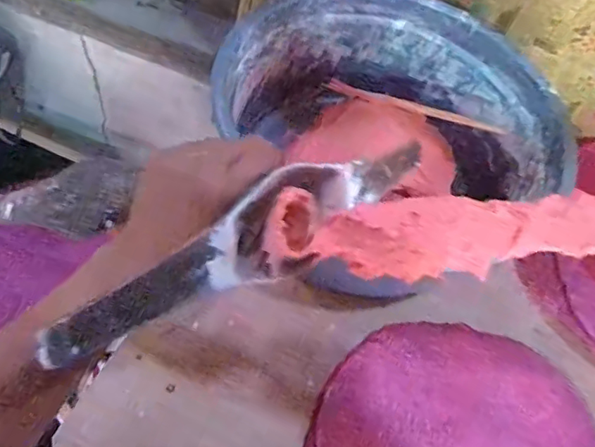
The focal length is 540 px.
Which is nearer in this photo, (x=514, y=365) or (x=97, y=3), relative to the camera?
(x=514, y=365)

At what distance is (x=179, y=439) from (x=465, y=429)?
1.017 ft

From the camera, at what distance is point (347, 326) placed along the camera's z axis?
651 millimetres

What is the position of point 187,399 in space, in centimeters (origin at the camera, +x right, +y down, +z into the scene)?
(-11.8, 18.8, 57.8)

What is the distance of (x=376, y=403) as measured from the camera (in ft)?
1.989

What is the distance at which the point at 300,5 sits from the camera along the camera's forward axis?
69.8cm

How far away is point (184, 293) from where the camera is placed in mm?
271

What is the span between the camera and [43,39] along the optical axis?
3.802 ft

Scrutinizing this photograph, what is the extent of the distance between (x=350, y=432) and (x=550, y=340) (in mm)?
290

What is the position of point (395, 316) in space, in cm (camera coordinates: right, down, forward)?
(11.8, 11.2, 66.9)

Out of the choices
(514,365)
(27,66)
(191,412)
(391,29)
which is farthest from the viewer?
(27,66)

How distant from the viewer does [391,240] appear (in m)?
0.276

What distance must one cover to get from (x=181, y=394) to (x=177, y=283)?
1.159 ft

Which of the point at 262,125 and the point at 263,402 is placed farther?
the point at 262,125

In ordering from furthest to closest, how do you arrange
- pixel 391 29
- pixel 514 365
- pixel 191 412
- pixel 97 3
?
pixel 97 3, pixel 391 29, pixel 514 365, pixel 191 412

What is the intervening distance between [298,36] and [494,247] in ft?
1.796

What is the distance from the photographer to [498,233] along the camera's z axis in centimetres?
26.5

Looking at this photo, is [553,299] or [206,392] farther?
[553,299]

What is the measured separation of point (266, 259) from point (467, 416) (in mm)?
416

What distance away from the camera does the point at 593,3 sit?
2.291ft

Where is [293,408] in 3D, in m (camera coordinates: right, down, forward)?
(-0.004, 0.200, 0.591)

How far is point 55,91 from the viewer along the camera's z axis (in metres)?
1.289

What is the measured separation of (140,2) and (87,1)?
0.371 ft
